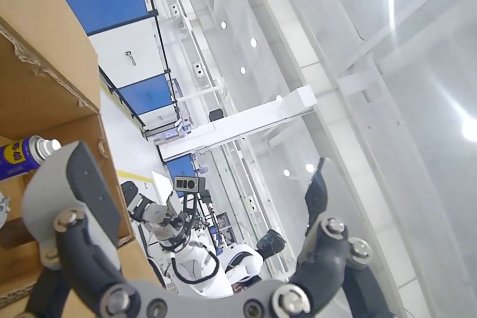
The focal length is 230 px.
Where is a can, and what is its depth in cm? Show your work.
Position in the image: (6, 155)
Edge pixels: (7, 144), (18, 176)
Apparent size = √((18 − 7)² + (176 − 144)²) = 34 px
Actual size ≈ 4.4 cm
Distance = focal length × actual size / apparent size = 230 × 4.4 / 34 = 29.8 cm
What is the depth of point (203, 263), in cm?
45.1
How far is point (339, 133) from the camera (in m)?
4.330
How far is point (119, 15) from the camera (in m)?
2.631
